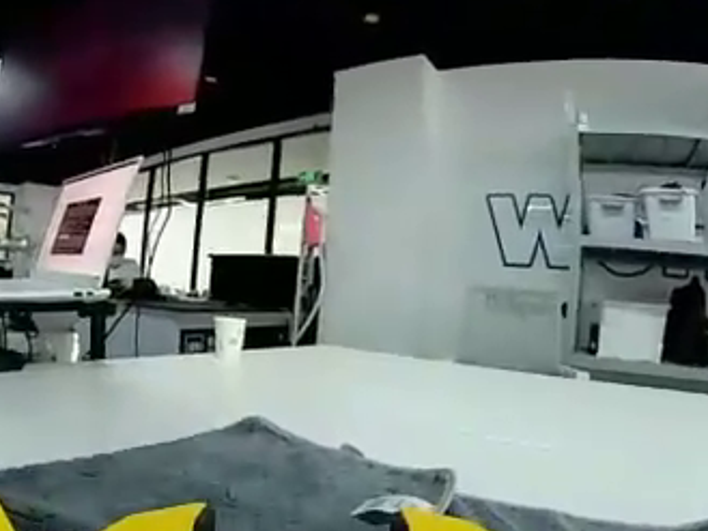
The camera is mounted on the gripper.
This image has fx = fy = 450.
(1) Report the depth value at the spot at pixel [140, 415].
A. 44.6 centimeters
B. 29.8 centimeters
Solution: A.
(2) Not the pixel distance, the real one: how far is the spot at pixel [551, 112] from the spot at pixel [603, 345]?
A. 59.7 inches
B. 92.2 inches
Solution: A.
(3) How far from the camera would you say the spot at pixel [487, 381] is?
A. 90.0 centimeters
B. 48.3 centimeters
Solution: A.
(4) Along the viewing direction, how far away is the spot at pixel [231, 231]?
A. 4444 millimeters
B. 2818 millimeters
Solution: A.
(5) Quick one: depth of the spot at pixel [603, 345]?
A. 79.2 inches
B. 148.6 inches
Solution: A.
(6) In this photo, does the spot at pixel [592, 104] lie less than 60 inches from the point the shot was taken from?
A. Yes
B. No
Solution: B.
